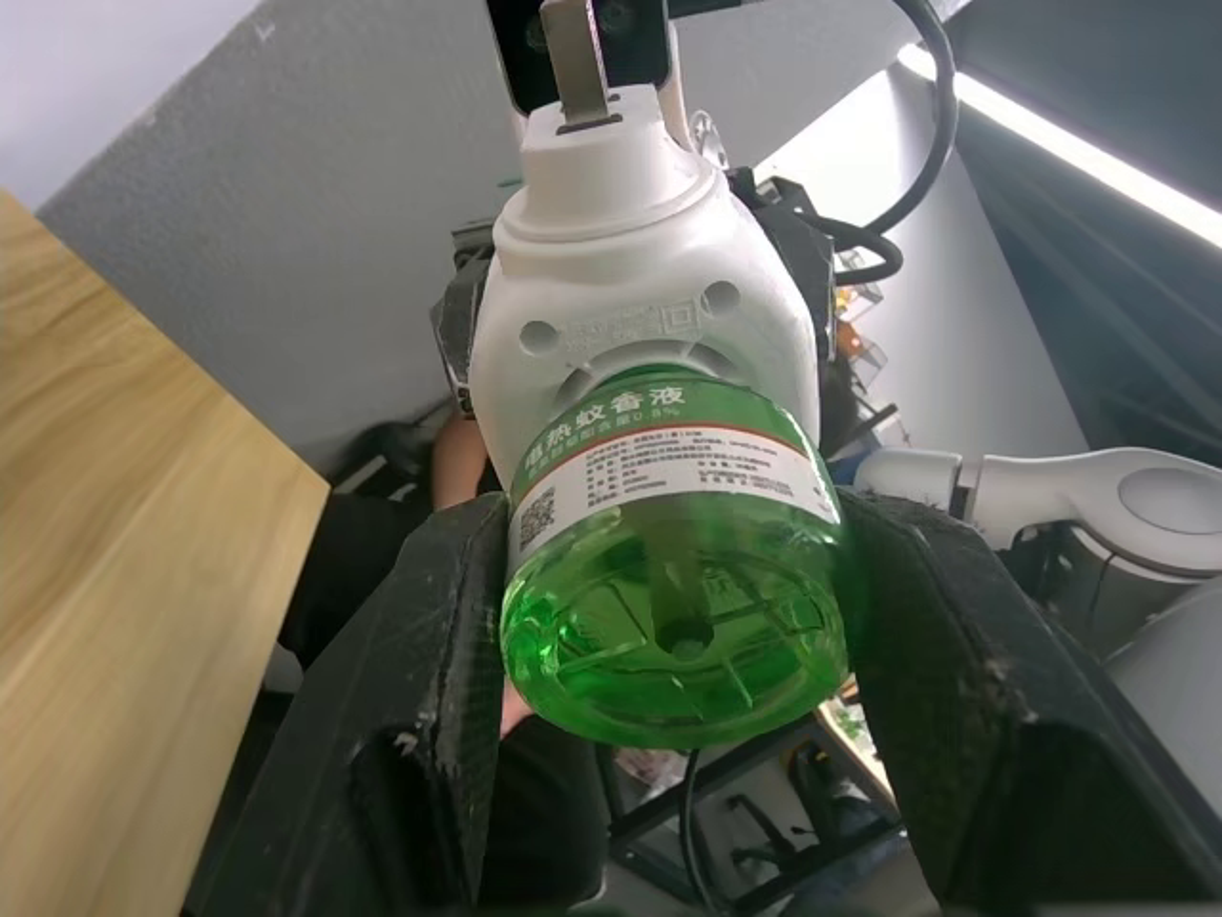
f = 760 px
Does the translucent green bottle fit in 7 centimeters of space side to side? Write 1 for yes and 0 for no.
1
